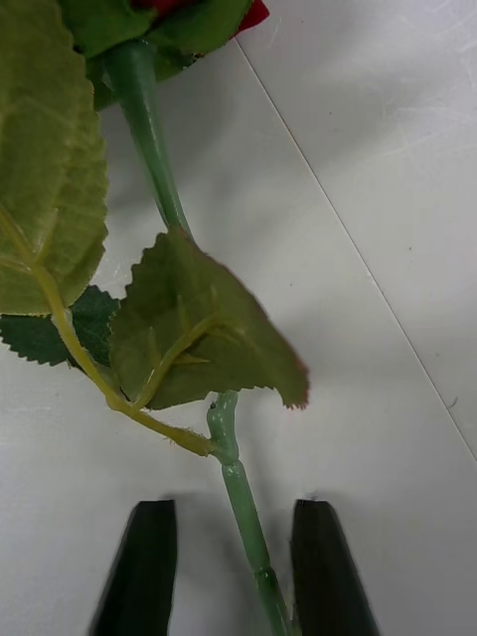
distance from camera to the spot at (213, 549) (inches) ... 4.2
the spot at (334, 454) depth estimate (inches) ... 4.2
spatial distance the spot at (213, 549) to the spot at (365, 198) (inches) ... 4.2
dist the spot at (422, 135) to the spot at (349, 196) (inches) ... 1.0
